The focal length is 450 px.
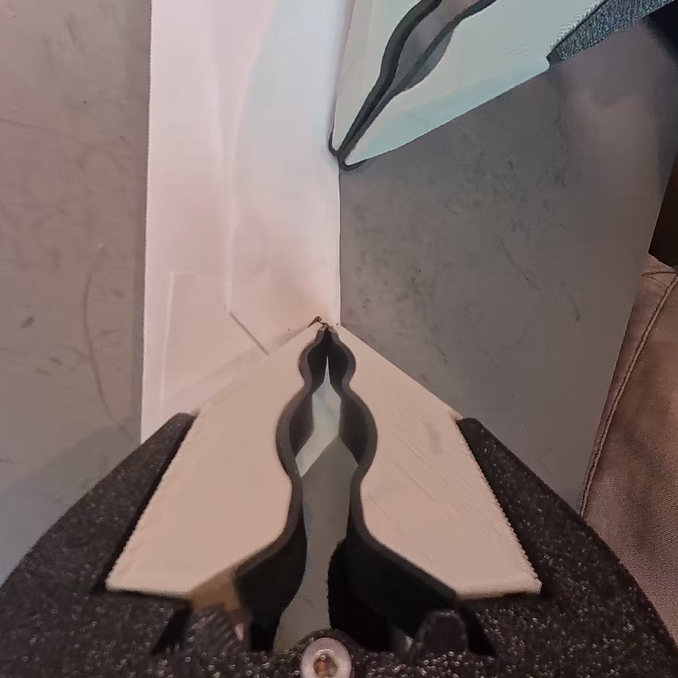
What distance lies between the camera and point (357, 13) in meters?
0.136

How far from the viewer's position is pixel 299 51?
0.160 metres

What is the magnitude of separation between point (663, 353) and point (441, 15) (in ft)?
0.733

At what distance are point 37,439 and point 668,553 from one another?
278 mm

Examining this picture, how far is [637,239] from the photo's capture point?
289mm

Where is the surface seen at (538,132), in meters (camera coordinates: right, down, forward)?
(0.099, -0.100, 0.236)

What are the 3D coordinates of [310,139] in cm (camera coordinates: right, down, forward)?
(-1.0, -6.6, 16.0)

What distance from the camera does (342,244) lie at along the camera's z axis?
16.4 centimetres

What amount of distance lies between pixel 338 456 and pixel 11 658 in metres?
0.111

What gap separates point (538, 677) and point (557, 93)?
0.893 ft

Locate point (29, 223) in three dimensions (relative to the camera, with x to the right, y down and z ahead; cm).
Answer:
(-7.5, -2.7, 11.2)

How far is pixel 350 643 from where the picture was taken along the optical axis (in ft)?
0.476

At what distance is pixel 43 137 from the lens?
0.116 metres

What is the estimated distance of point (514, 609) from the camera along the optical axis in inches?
2.32

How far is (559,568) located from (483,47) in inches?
5.02

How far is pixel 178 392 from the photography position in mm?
127

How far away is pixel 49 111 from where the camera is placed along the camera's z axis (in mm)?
117
